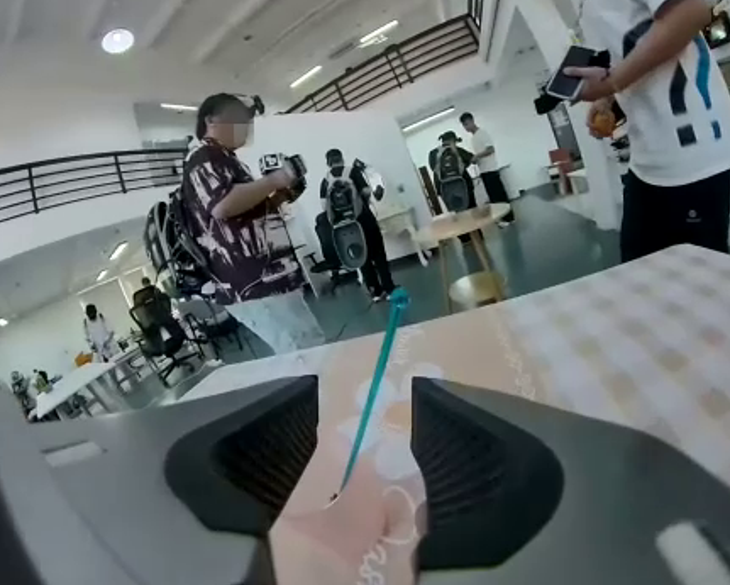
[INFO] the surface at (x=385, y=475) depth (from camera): 25cm
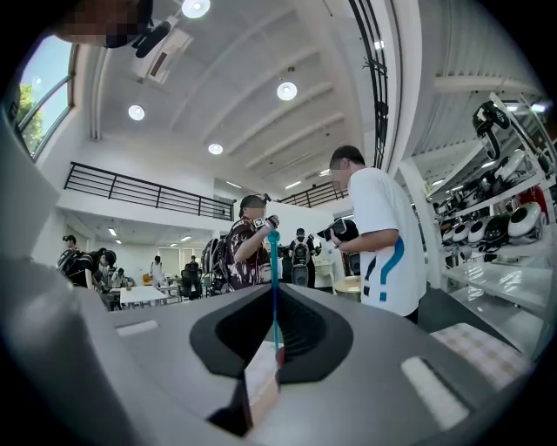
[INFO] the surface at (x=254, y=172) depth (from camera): 699cm
